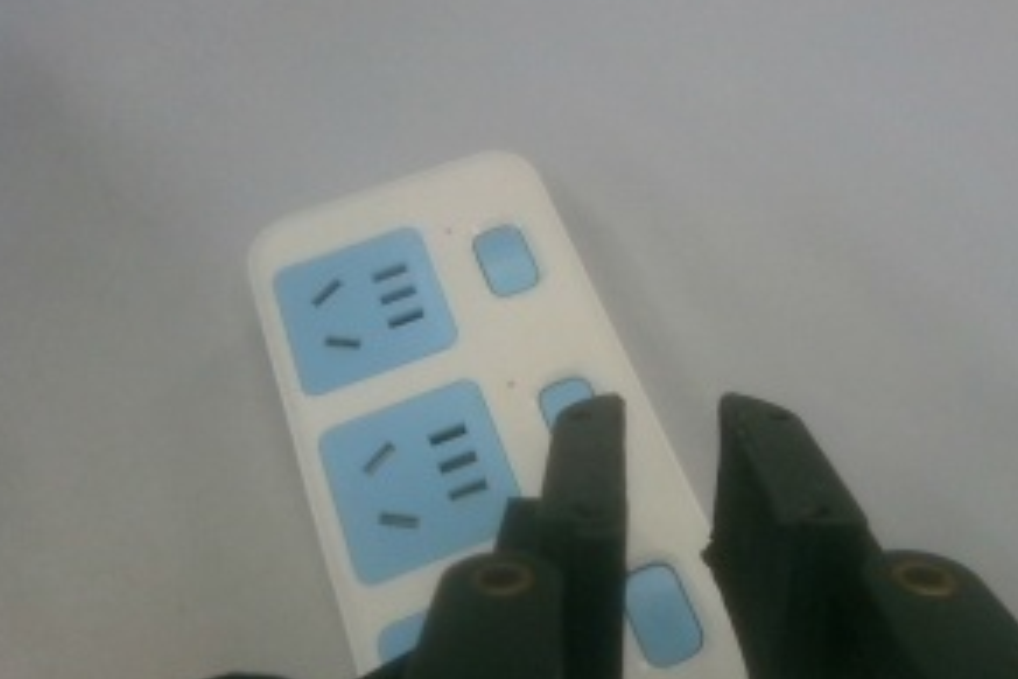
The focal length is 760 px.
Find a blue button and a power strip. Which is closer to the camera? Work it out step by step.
Blue button: at (659, 610), depth ≈ 14.1 cm
Power strip: at (432, 313), depth ≈ 16.6 cm
Depths: 14.1 < 16.6
Closer to the camera: blue button
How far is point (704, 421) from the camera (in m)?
0.188
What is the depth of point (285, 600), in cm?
17.1
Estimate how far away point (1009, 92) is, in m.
0.230
